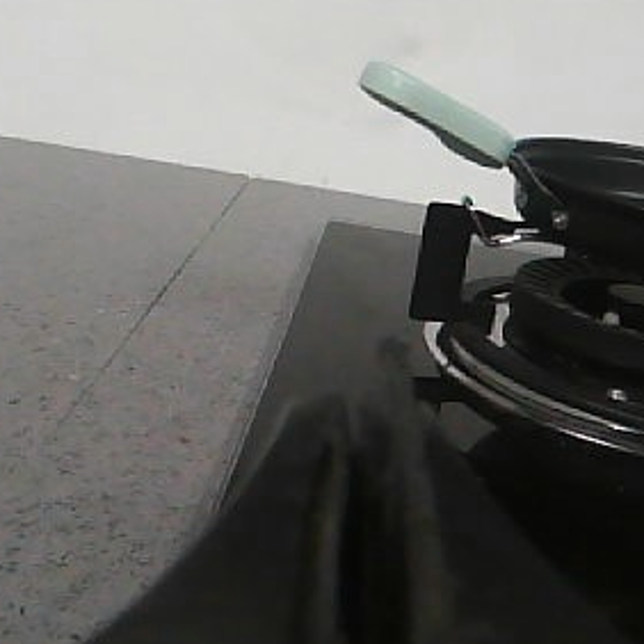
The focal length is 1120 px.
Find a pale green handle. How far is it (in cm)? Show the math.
Pixel: (462, 129)
Endpoints: (363, 70), (508, 157)
Size in pixels = sqrt((508 - 363)^2 + (157 - 70)^2) = 169 px
Actual size ≈ 6.2 cm
Distance = focal length * actual size / size in pixels = 1120 * 6.2 / 169 = 41.1 cm
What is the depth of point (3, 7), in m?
0.727
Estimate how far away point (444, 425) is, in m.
0.400
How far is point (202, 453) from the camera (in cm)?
36.5
